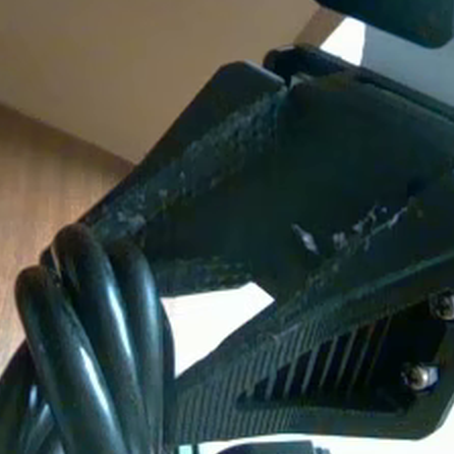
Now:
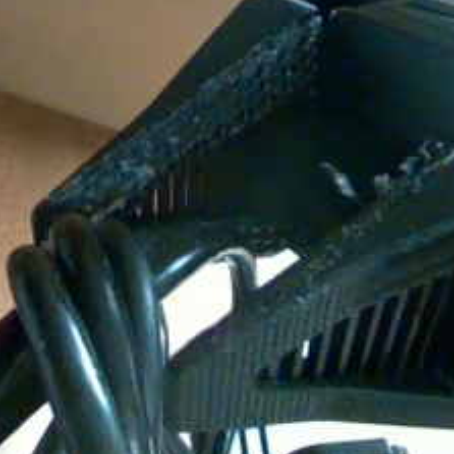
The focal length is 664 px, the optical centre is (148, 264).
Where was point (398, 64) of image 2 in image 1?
moved
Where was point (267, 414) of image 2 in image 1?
moved
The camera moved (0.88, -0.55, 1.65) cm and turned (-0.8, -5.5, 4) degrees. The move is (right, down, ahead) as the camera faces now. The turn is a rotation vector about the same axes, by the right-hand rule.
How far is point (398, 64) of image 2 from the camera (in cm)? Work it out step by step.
In image 1: it moved, so can't triangulate
Depth by eye ≈ 13.0 cm
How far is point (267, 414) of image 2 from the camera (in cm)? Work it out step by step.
In image 1: it moved, so can't triangulate
Depth by eye ≈ 11.4 cm
